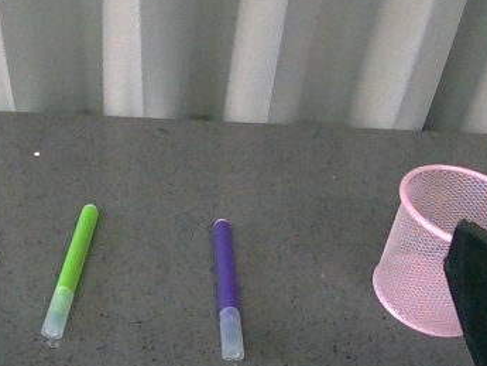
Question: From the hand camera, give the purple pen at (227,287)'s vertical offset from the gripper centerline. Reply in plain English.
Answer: Relative to where the jaws point in the wrist view, the purple pen at (227,287) is 26.0 centimeters down.

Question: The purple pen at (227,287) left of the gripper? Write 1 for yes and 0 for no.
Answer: 0

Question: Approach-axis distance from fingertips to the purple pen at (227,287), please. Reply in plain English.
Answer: Measured along the approach axis, the fingertips are short of the purple pen at (227,287) by 23.9 centimeters.

